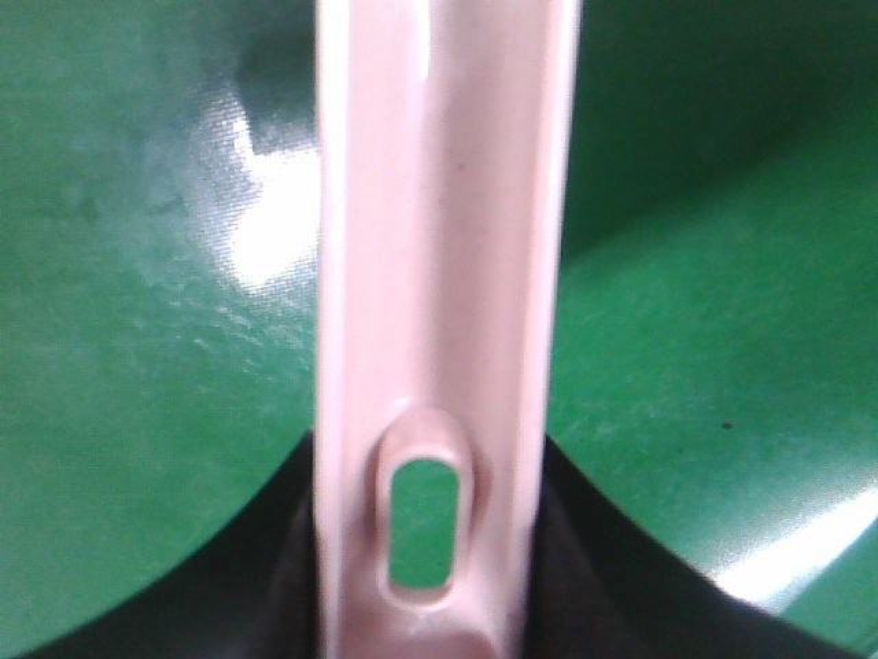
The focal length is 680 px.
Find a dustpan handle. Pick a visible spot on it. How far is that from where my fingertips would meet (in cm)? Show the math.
Where the fingertips would meet: at (423, 471), depth ≈ 12.0 cm
Dustpan handle: at (446, 92), depth ≈ 10.9 cm
Ahead = object depth − fingertip depth = 10.9 − 12.0 = -1.1 cm
Right of the fingertips ≈ 0.4 cm
Down from the fingertips ≈ -6.4 cm
Total distance = √(ahead² + right² + down²) = √((-1.1)² + 0.4² + (-6.4)²) = 6.5 cm
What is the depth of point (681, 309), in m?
0.177
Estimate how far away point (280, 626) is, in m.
0.064
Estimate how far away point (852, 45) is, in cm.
14.6
